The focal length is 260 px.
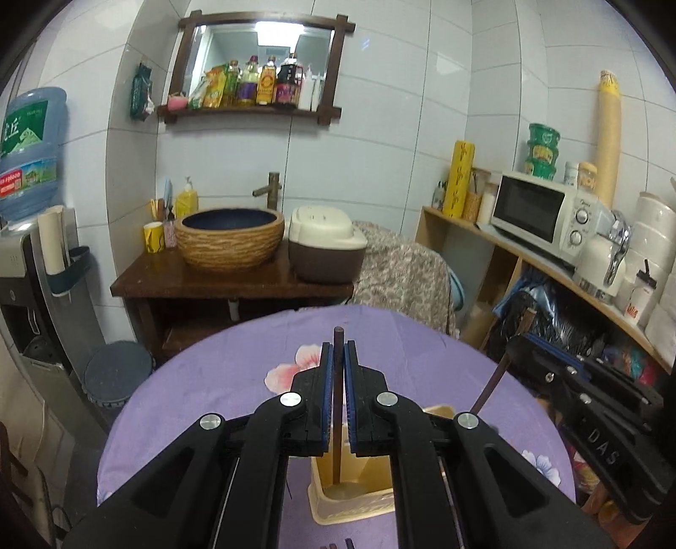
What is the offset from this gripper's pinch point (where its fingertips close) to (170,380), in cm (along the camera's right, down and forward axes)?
(-28.8, 13.0, 22.1)

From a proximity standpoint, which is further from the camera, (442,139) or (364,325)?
(442,139)

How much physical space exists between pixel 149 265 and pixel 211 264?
0.285 m

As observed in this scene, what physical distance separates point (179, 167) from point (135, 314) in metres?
0.617

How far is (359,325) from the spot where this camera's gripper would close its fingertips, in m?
0.432

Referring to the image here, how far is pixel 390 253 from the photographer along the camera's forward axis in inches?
32.52

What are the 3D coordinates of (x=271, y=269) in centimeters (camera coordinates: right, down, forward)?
(-21.3, -4.6, 79.9)

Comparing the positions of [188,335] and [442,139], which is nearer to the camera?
[188,335]

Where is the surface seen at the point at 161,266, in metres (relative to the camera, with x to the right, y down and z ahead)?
(-0.604, -0.059, 0.731)

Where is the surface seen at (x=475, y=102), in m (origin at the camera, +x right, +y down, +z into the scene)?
(0.710, -0.945, 0.970)

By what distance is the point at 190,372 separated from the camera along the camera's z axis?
0.380 meters

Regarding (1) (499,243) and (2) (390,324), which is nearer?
(2) (390,324)

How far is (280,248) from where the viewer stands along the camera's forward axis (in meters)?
0.944

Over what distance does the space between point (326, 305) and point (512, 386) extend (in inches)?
22.22

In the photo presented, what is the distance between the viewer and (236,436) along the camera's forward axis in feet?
0.204

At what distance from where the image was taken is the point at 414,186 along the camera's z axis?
3.865 feet

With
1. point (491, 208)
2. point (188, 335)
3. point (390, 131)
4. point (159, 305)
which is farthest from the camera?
point (390, 131)

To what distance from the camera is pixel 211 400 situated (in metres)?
0.341

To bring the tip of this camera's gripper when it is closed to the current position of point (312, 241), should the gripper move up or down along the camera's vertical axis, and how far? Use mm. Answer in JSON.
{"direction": "up", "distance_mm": 146}

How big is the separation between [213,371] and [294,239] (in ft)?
1.371

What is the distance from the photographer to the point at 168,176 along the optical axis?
2.813 ft

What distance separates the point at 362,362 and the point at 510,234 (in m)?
0.815

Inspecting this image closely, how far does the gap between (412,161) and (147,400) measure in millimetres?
1301

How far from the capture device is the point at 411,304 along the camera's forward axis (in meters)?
0.884

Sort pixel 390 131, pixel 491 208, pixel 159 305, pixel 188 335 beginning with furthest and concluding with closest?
pixel 390 131 > pixel 491 208 > pixel 188 335 > pixel 159 305

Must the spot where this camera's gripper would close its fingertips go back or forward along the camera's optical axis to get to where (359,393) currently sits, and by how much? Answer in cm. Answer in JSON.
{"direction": "back", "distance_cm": 5.1}

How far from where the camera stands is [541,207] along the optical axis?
2.181ft
